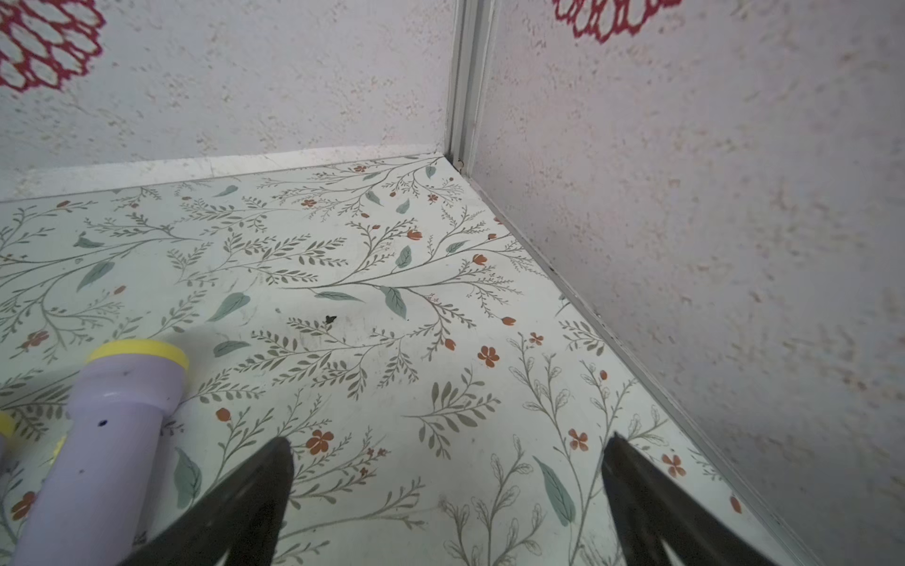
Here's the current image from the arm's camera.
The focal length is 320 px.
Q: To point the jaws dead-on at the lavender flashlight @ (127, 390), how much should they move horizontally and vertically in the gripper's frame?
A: left: 173 millimeters, then down: 38 millimeters
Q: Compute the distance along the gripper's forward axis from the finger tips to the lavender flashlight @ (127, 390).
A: ~62 millimeters
